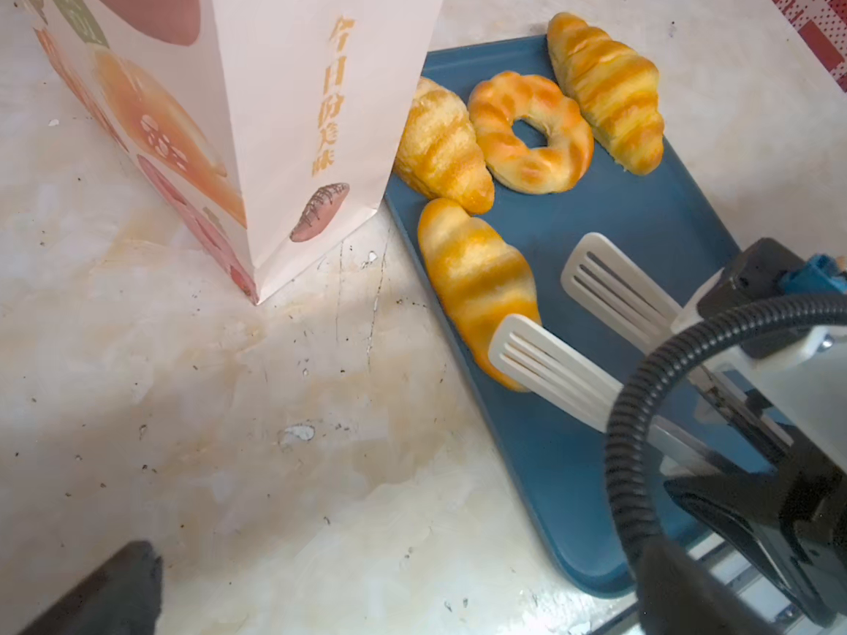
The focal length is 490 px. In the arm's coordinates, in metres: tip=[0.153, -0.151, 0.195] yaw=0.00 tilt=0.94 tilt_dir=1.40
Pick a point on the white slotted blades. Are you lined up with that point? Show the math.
White slotted blades: pixel (609, 274)
Spot straight below the gripper: (313, 559)
Error right in the image ≈ 0.169 m
Error up in the image ≈ 0.148 m
Image right, in the arm's axes = (cos(yaw), sin(yaw)) = (cos(0.00), sin(0.00)) = (1.000, 0.000)
Image up, in the arm's axes = (-sin(yaw), cos(yaw)) = (0.000, 1.000)
Move = error right * image right + error up * image up = 0.169 * (1.000, 0.000) + 0.148 * (0.000, 1.000) = (0.169, 0.148) m
Goal = tip + move = (0.153, -0.151) + (0.169, 0.148) = (0.322, -0.003) m
Distance to move = sqrt(0.169^2 + 0.148^2) = 0.225 m
Lined up (within 0.02 m)? 0.225 >= 0.02, so no
